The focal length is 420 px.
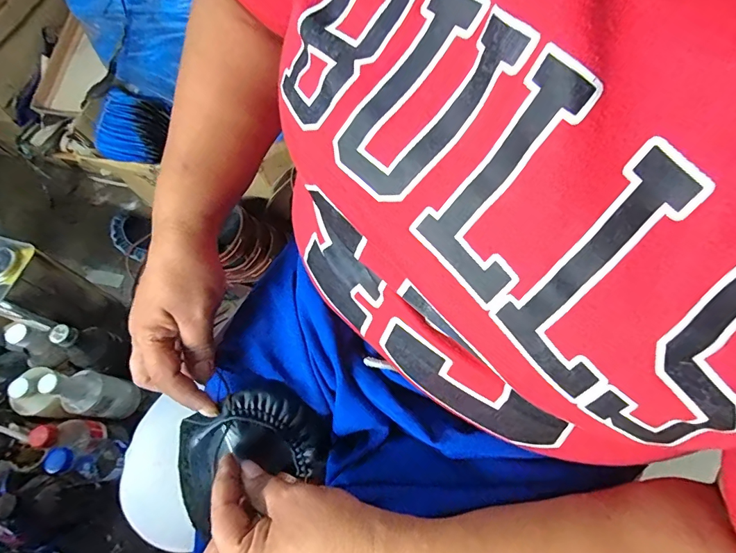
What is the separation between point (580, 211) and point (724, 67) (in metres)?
0.051

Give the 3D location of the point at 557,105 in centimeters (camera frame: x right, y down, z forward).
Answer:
(6.0, -5.4, 13.2)

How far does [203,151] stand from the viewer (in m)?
0.305

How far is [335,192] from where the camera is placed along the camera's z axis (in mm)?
199

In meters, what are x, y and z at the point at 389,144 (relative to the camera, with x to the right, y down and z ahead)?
(0.009, -0.055, 0.175)

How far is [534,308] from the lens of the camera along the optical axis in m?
0.157

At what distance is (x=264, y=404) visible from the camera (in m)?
0.314

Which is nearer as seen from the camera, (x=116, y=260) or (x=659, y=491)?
(x=659, y=491)

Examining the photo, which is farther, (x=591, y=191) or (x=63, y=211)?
(x=63, y=211)

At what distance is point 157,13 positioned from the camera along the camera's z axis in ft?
1.983

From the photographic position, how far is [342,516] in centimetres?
23.6

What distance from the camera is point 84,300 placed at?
2.714 feet

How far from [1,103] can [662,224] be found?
111.8 cm

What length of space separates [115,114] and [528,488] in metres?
0.823

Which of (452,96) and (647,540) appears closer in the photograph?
(452,96)

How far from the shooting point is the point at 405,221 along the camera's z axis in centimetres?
17.9

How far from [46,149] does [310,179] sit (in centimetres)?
90.0

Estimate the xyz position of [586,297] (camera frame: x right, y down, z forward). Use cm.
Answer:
(7.6, 0.7, 14.6)

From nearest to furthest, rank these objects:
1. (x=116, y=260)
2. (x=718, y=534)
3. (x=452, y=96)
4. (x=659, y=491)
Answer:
(x=452, y=96) → (x=718, y=534) → (x=659, y=491) → (x=116, y=260)

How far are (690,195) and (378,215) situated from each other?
0.110m

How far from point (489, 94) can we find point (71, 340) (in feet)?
2.394

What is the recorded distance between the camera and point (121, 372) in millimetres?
739

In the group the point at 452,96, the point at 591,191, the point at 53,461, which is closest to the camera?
the point at 591,191
